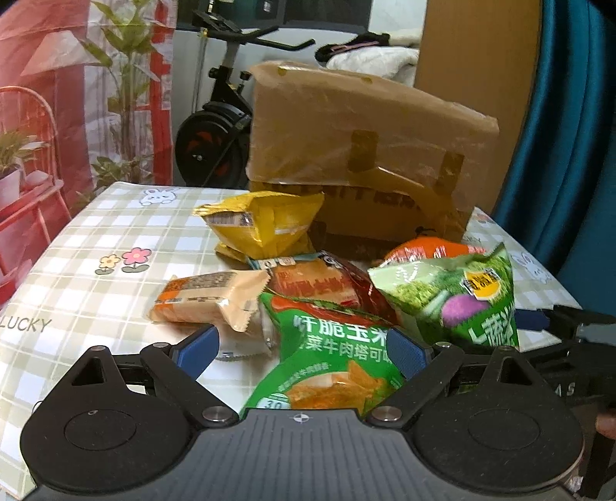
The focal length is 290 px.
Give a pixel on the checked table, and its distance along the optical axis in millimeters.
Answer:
[77,247], 302 millimeters

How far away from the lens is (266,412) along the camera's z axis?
0.198 ft

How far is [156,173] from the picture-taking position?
3.109 feet

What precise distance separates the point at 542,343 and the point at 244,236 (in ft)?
1.19

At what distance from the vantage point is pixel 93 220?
0.36 metres

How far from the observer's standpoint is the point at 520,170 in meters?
0.55

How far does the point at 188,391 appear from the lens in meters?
0.07

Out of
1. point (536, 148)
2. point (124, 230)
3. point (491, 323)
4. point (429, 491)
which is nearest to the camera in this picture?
point (429, 491)

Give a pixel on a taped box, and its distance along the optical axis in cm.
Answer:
(362, 154), 27.9 cm

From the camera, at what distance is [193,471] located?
40 millimetres

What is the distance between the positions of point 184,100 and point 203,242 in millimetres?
1269

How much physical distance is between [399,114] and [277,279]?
19.9 centimetres

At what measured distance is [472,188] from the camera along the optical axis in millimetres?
296

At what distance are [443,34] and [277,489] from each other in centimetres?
79.9

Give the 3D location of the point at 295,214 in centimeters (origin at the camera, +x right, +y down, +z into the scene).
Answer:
(-1.0, -4.2, 26.4)

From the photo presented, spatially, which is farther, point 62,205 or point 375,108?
point 62,205

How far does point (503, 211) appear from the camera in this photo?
0.62m

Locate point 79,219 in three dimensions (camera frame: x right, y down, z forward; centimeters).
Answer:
(-37.2, -6.4, 36.0)

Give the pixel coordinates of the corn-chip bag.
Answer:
[331,362]

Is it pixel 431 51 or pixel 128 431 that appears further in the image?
pixel 431 51
